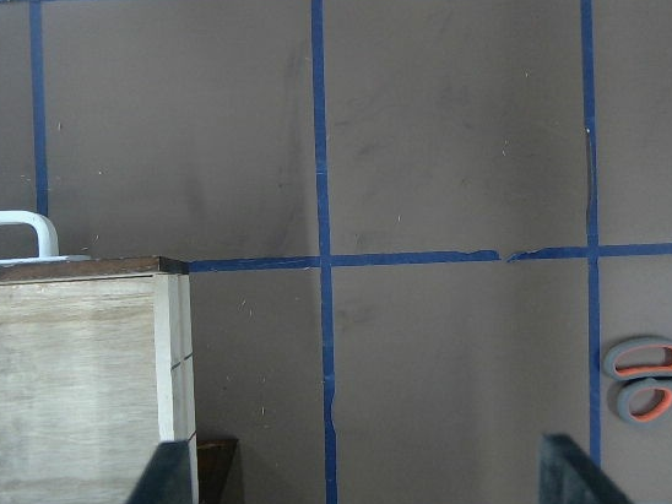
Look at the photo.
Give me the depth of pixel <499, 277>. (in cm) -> 52.2 centimetres
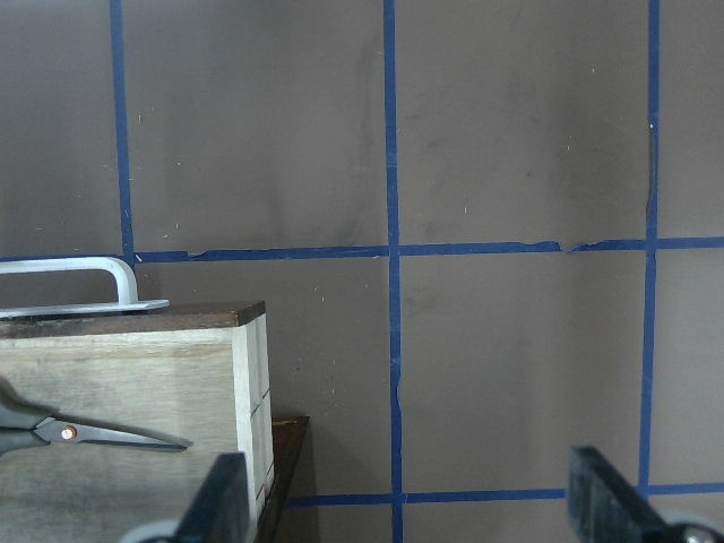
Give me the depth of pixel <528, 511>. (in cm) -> 51.8 centimetres
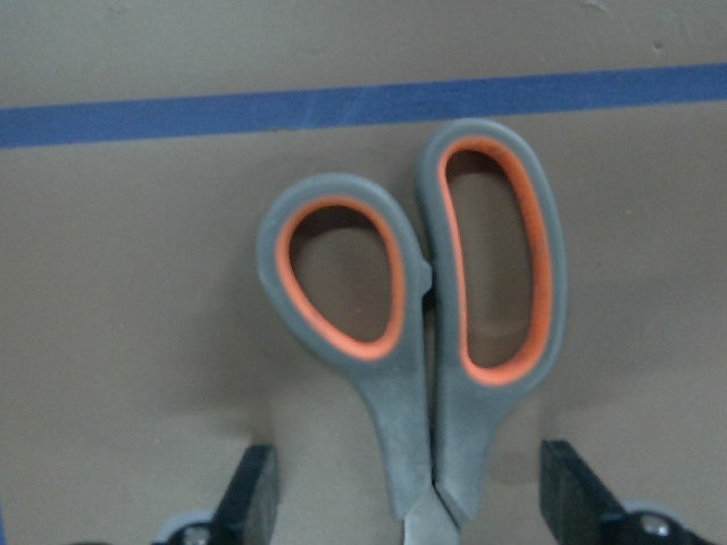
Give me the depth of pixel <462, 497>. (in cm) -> 14.8 centimetres
